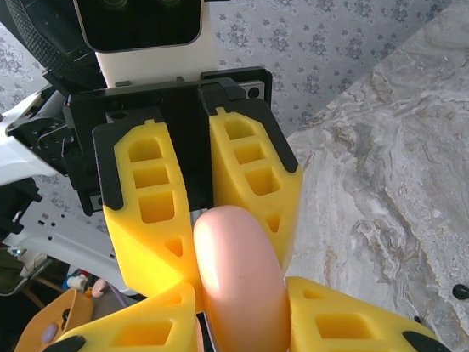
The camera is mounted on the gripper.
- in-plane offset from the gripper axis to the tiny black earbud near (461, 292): right: 23 cm; down: 20 cm
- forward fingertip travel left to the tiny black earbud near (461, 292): 19 cm
